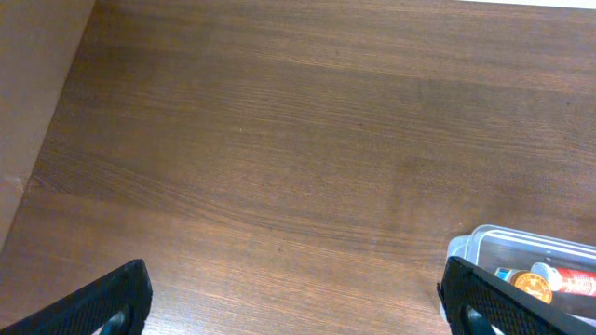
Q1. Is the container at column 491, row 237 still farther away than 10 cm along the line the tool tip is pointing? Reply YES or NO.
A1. YES

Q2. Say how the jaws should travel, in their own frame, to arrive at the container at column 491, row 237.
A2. It's 206 mm right, 136 mm down and 185 mm forward in the gripper's frame.

